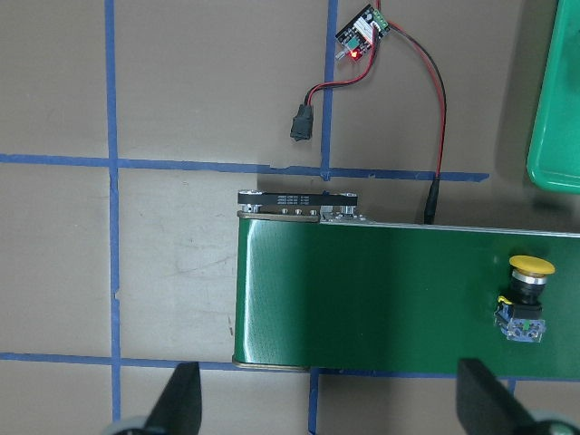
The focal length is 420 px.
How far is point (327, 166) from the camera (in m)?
0.471
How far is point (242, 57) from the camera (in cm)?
45.4
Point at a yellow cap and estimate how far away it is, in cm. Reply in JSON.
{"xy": [528, 265], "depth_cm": 40.1}
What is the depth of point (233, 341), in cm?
50.0
